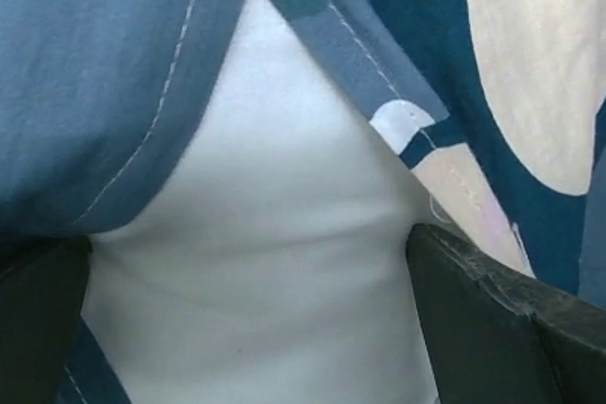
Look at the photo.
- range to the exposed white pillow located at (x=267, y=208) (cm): 13.2
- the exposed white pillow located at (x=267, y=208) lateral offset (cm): right by 0.5
